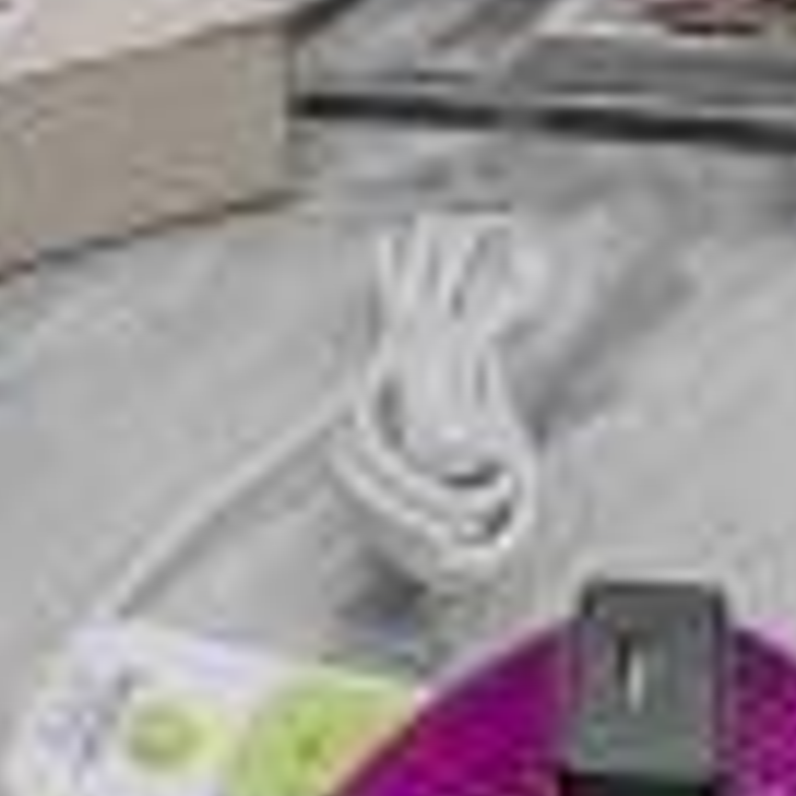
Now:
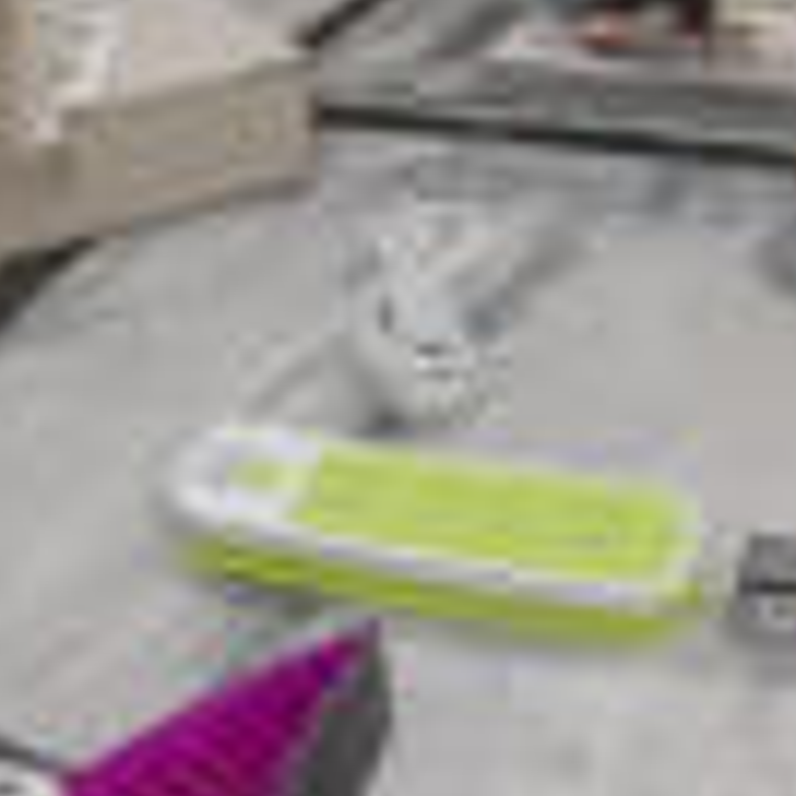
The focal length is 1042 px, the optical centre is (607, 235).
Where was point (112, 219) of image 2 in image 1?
[17, 251]
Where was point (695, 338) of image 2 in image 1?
out of view
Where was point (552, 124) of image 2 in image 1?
[621, 113]
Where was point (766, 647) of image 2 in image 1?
out of view
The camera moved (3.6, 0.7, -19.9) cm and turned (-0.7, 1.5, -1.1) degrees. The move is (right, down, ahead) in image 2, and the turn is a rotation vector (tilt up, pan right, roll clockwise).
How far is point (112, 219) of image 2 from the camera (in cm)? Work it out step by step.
Same point in image 1: (17, 251)
Lens distortion: too large to triangulate
Depth by eye ≈ 59.8 cm
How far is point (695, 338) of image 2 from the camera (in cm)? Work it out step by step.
Same point in image 1: out of view, so can't triangulate
Depth by eye ≈ 53.5 cm
